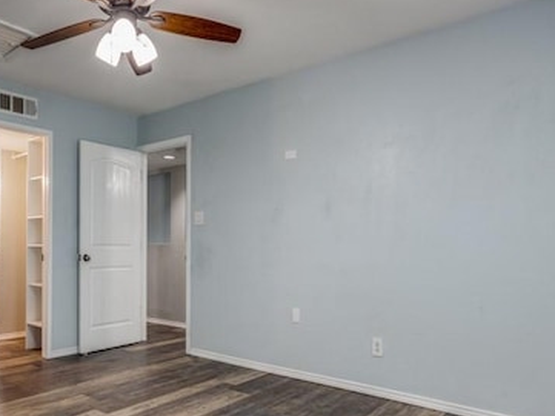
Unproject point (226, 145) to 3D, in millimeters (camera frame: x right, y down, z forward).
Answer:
(-514, -604, 4382)

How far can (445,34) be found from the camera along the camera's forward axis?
3.32 m

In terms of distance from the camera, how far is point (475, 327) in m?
3.04

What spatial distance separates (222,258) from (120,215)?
1.33 metres

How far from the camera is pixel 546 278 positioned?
286cm

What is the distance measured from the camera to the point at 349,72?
3.70 metres

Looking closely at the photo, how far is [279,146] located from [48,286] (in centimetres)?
262

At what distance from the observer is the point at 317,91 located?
385cm

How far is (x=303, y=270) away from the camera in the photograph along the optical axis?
12.5 ft

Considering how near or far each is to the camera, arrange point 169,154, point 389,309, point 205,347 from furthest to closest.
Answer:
point 169,154, point 205,347, point 389,309

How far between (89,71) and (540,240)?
3565 millimetres

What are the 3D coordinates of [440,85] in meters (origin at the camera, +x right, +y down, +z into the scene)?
(1.09, -0.83, 3.31)

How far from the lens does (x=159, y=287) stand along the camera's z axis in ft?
21.3

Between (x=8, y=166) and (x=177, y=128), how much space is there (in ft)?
7.80

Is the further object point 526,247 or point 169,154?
point 169,154

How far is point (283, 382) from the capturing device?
361 cm

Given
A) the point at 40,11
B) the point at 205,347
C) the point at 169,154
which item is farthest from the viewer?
the point at 169,154

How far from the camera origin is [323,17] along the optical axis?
3.10 metres

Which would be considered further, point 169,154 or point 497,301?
point 169,154

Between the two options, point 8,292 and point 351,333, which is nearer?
point 351,333

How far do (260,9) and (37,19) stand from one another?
146 cm

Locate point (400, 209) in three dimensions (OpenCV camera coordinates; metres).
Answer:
(0.87, 0.02, 3.39)

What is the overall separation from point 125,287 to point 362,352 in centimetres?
268
